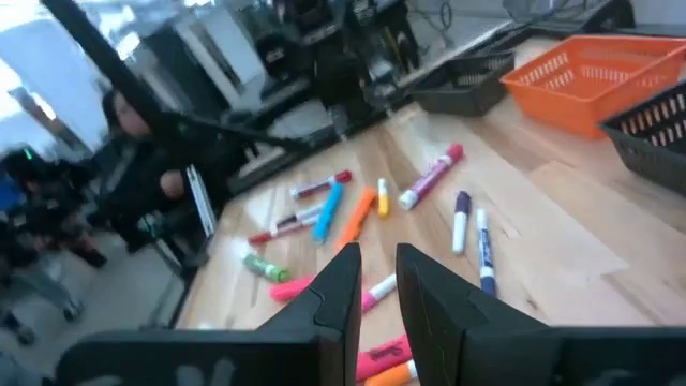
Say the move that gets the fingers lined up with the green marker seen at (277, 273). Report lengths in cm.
9.5 cm left; 19.2 cm down
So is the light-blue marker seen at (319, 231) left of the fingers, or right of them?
left
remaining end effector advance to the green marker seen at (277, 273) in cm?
28.1 cm
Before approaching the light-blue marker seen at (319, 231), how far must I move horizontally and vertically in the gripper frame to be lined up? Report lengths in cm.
4.4 cm left; 15.6 cm down
